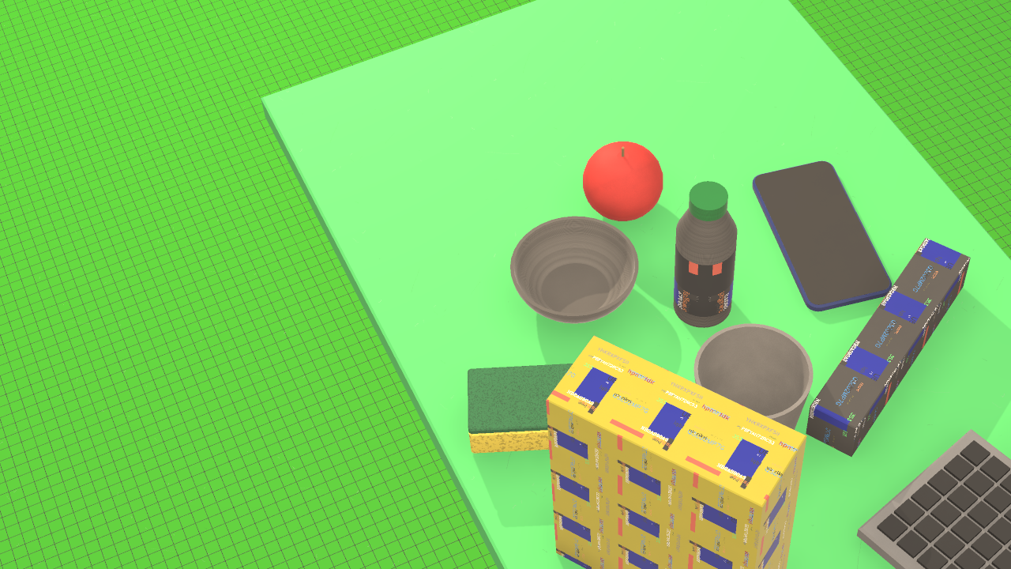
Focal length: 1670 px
- From where the camera is, is the box located at <666, 470> the more distant one compared to the sponge located at <510, 406>? Format: JSON
- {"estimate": false}
- For this image, is the camera closer to the bowl located at <574, 269> or not, when compared with the point at <154, 152>? Format: JSON
- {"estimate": true}
- What's the z-distance of the phone located at <821, 236> from the camera in m? No need to be exact. Format: JSON
- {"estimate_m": 1.4}
- What's the camera depth reading for the point at <678, 522> in m? No need to be exact. Format: JSON
- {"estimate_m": 1.1}
- How far would I have to move to get from the point at <925, 476> to the sponge located at <510, 406> in a straight line in m? No need to be exact. Format: JSON
- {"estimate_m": 0.3}
- What distance separates the bowl located at <574, 269> from the box located at <666, 470> in m? No need to be exact. Format: JSON
- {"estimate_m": 0.4}
- Where along the depth axis is the point at <556, 249>, counting from the camera in m? No need to be exact. Format: JSON
- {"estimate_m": 1.4}
